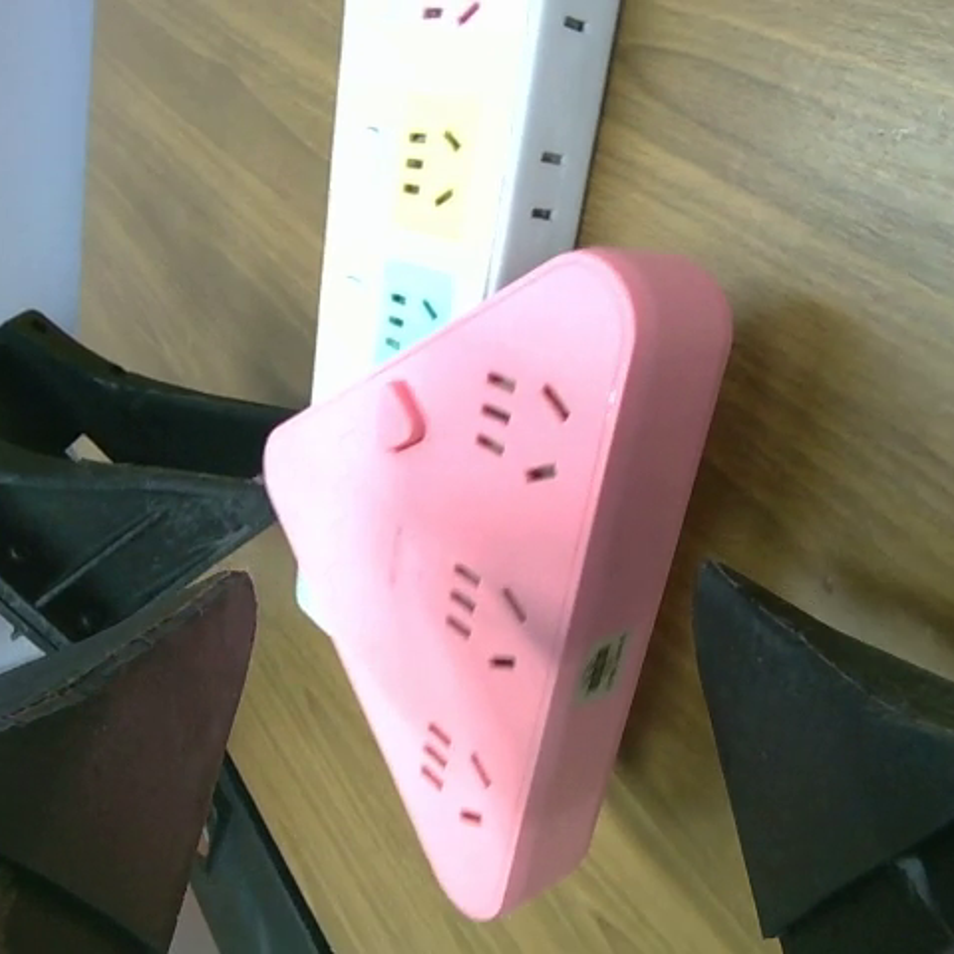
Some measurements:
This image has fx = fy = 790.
Measuring distance in pixels from the image's bottom edge, which of the pink block seen at (483, 501) or the long white power strip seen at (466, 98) is farther?
(a) the long white power strip (b) the pink block

a

If you crop this photo a little at a time from the bottom edge, which of the long white power strip or the pink block seen at (483, 501) gets cut off first?
(a) the pink block (b) the long white power strip

a

